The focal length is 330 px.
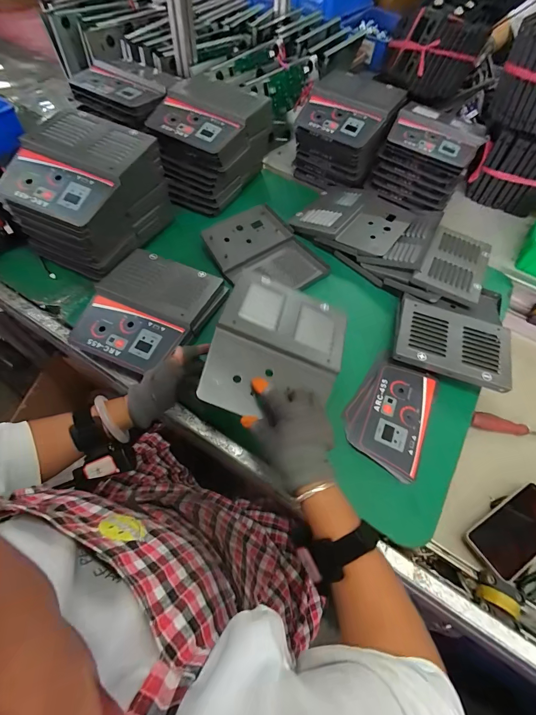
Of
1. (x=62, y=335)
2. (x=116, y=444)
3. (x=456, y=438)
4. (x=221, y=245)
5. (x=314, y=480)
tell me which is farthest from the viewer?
(x=221, y=245)

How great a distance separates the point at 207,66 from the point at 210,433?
2.777ft

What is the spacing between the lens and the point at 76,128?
556 millimetres

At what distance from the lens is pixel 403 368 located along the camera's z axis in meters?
0.544

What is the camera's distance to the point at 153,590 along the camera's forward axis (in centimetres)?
22.3

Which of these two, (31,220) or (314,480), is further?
(31,220)

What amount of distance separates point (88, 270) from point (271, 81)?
0.611 metres

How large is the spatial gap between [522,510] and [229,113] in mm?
872

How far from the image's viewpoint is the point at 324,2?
44.37 inches

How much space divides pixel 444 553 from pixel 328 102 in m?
0.869

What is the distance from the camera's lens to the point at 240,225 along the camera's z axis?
675 mm

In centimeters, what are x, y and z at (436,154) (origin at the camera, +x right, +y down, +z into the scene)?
(33.6, -40.5, 65.2)

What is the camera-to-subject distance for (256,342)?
1.489 ft

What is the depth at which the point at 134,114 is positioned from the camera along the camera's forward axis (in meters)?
0.663

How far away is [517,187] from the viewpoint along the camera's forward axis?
759mm

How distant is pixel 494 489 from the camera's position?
0.549m

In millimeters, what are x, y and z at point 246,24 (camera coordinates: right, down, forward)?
(-60, -914, 899)

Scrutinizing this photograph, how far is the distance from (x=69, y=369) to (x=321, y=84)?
92.3 centimetres

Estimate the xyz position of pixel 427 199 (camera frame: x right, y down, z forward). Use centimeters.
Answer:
(34.2, -34.0, 70.3)

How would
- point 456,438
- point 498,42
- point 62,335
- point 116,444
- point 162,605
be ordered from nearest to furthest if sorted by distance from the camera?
point 162,605 < point 116,444 < point 456,438 < point 62,335 < point 498,42

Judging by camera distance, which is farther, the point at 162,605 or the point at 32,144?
the point at 32,144

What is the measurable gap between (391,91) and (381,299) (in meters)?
0.508

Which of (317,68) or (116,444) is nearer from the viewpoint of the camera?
(116,444)
